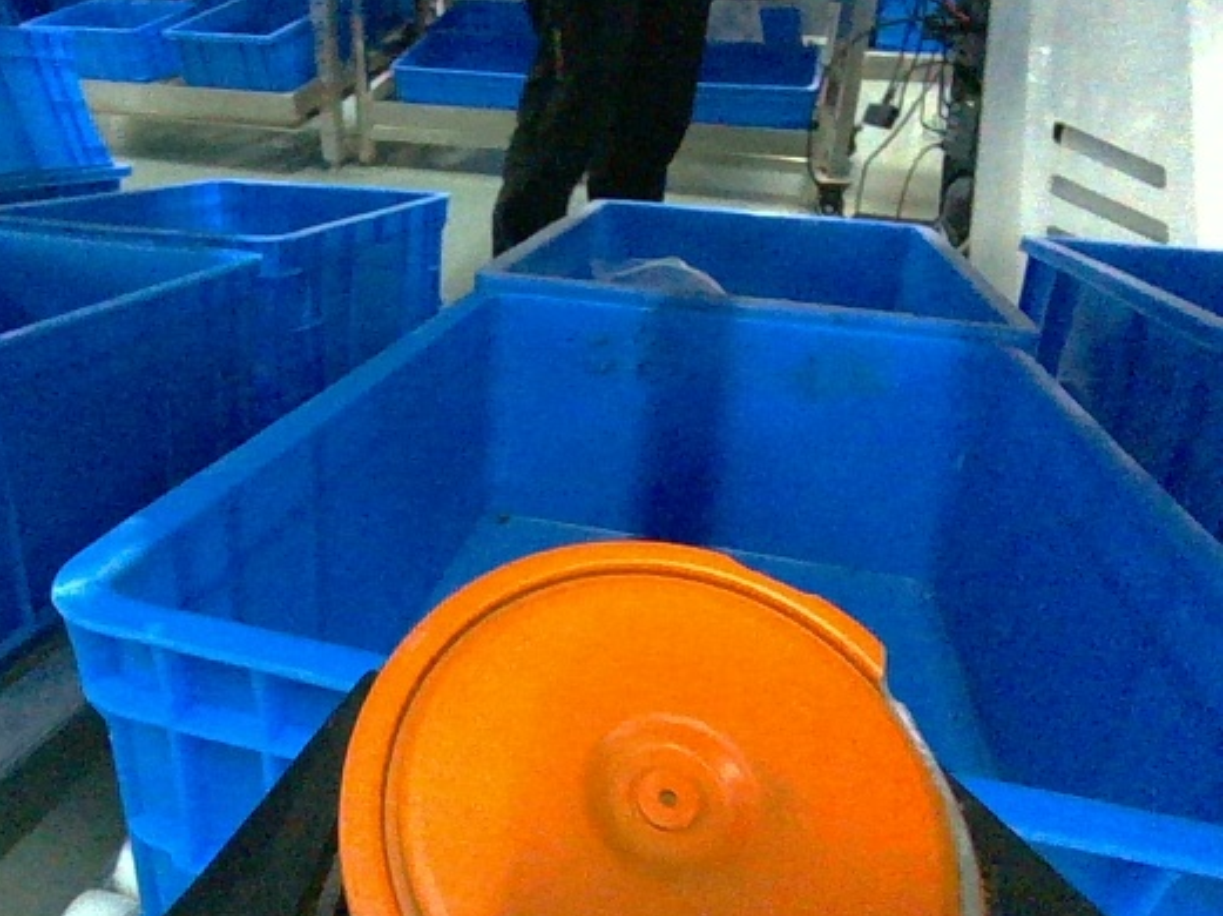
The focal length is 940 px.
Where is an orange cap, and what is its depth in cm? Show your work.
Pixel: (642, 792)
Edge pixels: (343, 782), (937, 782)
Size in the image = 937 - 343 = 594 px
Actual size ≈ 4.1 cm
Depth = focal length × actual size / size in the image = 940 × 4.1 / 594 = 6.5 cm
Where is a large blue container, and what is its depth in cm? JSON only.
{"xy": [1026, 539], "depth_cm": 44.7}
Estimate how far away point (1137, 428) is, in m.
0.661
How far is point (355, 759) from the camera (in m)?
0.066
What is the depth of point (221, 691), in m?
0.239
